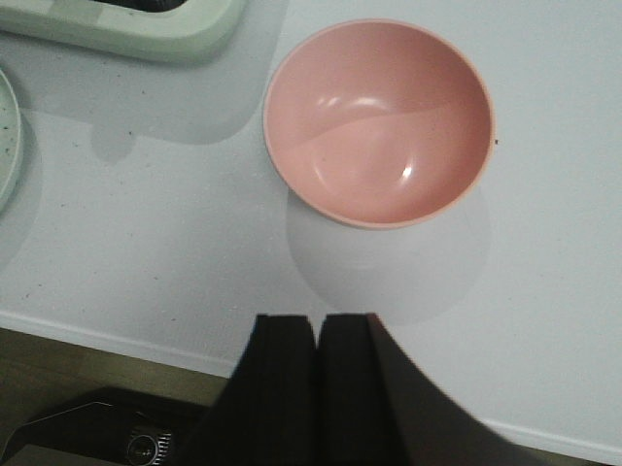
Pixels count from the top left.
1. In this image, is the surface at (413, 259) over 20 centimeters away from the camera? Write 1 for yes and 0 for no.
1
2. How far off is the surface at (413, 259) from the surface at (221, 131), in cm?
Roughly 15.9 centimeters.
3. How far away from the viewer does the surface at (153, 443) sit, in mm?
Around 819 millimeters.
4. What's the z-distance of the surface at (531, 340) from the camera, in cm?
About 29.3 centimeters.
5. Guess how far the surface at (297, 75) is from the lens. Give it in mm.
It's roughly 292 millimeters from the lens.
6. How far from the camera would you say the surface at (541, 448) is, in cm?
27.5 centimeters from the camera.
